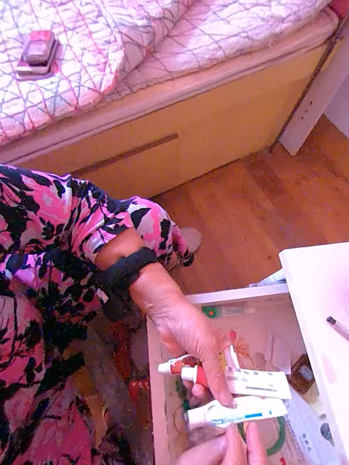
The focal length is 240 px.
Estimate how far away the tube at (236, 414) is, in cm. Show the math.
Edge pixels: (187, 418), (285, 405)
Physical size ≈ 10.0 cm
Apparent size = √((285 − 187)² + (418 − 405)²) = 99 px
Depth = focal length × physical size ÷ apparent size = 240 × 10.0 ÷ 99 = 24.2 cm
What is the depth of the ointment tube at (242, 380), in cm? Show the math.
Edge pixels: (181, 376), (289, 386)
Physical size ≈ 11.9 cm
Apparent size = √((289 − 181)² + (386 − 376)²) = 108 px
Depth = focal length × physical size ÷ apparent size = 240 × 11.9 ÷ 108 = 26.4 cm
